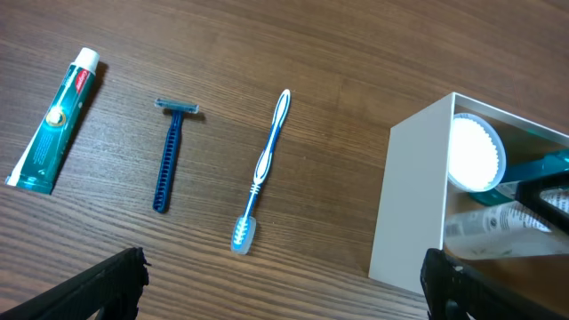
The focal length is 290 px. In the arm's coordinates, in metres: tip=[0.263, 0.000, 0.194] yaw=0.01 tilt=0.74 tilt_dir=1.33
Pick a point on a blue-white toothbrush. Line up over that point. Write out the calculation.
Blue-white toothbrush: pixel (244, 231)
Where the gripper would land: (240, 244)
Error right in the picture ≈ 0.003 m
Error up in the picture ≈ 0.012 m
Picture right, in the arm's axes = (cos(yaw), sin(yaw)) = (cos(0.01), sin(0.01)) = (1.000, 0.010)
Picture up, in the arm's axes = (-sin(yaw), cos(yaw)) = (-0.010, 1.000)
Move = error right × picture right + error up × picture up = 0.003 × (1.000, 0.010) + 0.012 × (-0.010, 1.000) = (0.003, 0.012) m
New position = tip + move = (0.263, 0.000) + (0.003, 0.012) = (0.266, 0.012) m
Distance to move = √(0.003² + 0.012²) = 0.012 m
Already lined up (within 0.02 m)? 0.012 < 0.02, so yes
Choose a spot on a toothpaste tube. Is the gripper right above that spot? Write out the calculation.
Toothpaste tube: pixel (34, 172)
Where the gripper would land: (240, 244)
Error right in the picture ≈ -0.187 m
Error up in the picture ≈ 0.062 m
Picture right, in the arm's axes = (cos(yaw), sin(yaw)) = (cos(0.01), sin(0.01)) = (1.000, 0.010)
Picture up, in the arm's axes = (-sin(yaw), cos(yaw)) = (-0.010, 1.000)
Move = error right × picture right + error up × picture up = -0.187 × (1.000, 0.010) + 0.062 × (-0.010, 1.000) = (-0.188, 0.060) m
New position = tip + move = (0.263, 0.000) + (-0.188, 0.060) = (0.075, 0.060) m
Distance to move = √((-0.188)² + 0.060²) = 0.197 m
Lined up (within 0.02 m)? 0.197 ≥ 0.02, so no
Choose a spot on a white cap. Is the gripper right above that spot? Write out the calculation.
White cap: pixel (85, 61)
Where the gripper would land: (240, 244)
Error right in the picture ≈ -0.158 m
Error up in the picture ≈ 0.172 m
Picture right, in the arm's axes = (cos(yaw), sin(yaw)) = (cos(0.01), sin(0.01)) = (1.000, 0.010)
Picture up, in the arm's axes = (-sin(yaw), cos(yaw)) = (-0.010, 1.000)
Move = error right × picture right + error up × picture up = -0.158 × (1.000, 0.010) + 0.172 × (-0.010, 1.000) = (-0.160, 0.170) m
New position = tip + move = (0.263, 0.000) + (-0.160, 0.170) = (0.103, 0.170) m
Distance to move = √((-0.160)² + 0.170²) = 0.233 m
Lined up (within 0.02 m)? 0.233 ≥ 0.02, so no
